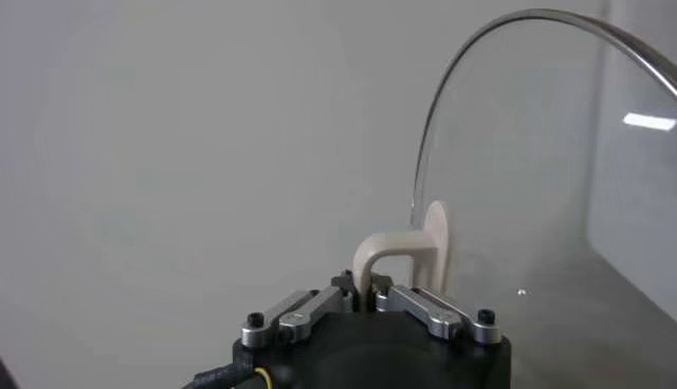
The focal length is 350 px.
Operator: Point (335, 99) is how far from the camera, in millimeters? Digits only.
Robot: 582
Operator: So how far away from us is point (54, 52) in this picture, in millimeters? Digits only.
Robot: 629
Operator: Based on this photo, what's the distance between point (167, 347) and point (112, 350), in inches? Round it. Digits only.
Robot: 6
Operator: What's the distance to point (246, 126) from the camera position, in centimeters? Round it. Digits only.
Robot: 62
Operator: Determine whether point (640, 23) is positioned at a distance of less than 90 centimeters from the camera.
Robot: Yes.
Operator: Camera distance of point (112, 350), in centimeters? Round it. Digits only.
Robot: 85
